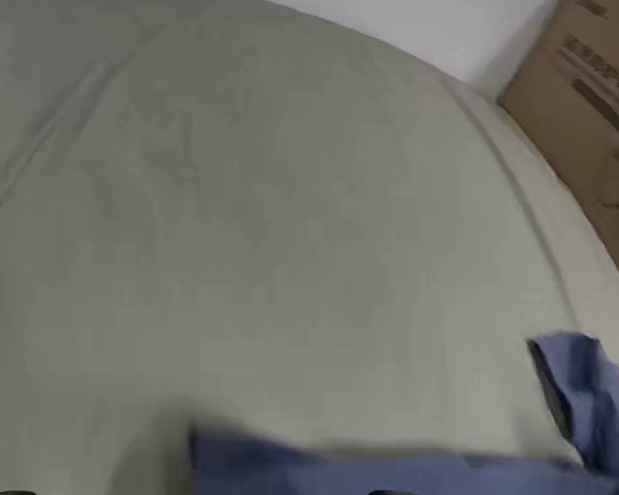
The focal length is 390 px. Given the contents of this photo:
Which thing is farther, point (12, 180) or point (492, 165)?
point (492, 165)

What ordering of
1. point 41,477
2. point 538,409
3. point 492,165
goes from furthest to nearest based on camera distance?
point 492,165 → point 538,409 → point 41,477

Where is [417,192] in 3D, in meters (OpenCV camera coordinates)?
(0.093, -0.048, 0.330)

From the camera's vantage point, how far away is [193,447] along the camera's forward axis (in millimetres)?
121

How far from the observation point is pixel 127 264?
0.532 feet

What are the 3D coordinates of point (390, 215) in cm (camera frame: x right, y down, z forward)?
(5.9, -2.4, 28.3)

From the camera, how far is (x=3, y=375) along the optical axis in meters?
0.10

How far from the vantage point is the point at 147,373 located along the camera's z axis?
132 millimetres

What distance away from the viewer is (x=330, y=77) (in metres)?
0.46

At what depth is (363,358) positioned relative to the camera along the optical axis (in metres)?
0.18

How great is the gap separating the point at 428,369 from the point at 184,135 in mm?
210

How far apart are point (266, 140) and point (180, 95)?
0.268 ft

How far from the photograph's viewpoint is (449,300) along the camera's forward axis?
0.25 metres

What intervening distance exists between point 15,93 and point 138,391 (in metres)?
0.26

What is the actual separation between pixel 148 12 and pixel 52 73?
0.25 meters

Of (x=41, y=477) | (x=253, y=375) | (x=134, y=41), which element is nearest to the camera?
(x=41, y=477)

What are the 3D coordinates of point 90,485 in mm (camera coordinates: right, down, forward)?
(-70, 78, 95)

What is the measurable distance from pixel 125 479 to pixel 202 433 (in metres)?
0.03

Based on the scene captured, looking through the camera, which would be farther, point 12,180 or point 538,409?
point 538,409

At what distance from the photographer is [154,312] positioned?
0.499 ft

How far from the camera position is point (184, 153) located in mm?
236

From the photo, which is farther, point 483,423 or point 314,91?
point 314,91

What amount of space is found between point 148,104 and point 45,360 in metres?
0.21
